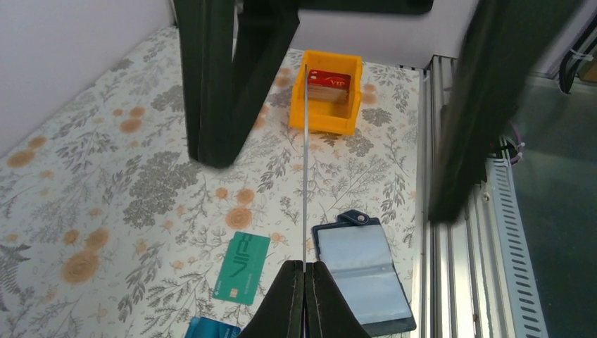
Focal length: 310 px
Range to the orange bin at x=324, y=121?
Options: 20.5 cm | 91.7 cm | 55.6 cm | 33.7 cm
55.6 cm
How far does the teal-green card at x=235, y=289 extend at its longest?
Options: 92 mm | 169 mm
92 mm
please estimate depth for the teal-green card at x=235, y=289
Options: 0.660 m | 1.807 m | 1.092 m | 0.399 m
0.399 m
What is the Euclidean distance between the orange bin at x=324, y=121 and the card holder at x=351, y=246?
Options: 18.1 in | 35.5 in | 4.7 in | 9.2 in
9.2 in
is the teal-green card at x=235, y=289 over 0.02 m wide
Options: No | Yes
Yes
